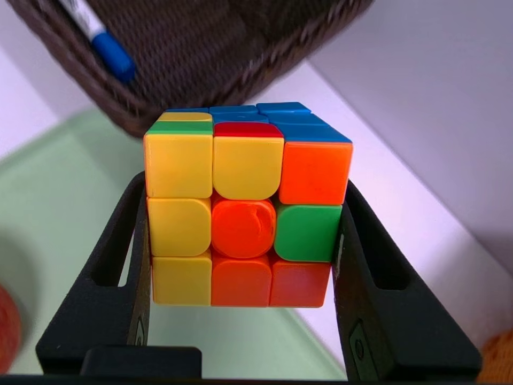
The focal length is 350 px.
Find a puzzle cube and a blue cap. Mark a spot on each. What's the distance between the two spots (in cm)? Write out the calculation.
Puzzle cube: at (247, 140), depth ~ 9.9 cm
Blue cap: at (114, 55), depth ~ 25.8 cm
Offset in the image plane ~ 12.0 cm
Depth offset = 25.8 - 9.9 = 15.9 cm
Straight-line distance = sqrt(offset in the image plane**2 + depth offset**2) = sqrt(12.0**2 + 15.9**2) = 19.9 cm
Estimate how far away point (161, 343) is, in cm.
23.3
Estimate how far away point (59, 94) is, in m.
0.280
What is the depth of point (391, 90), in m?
0.273
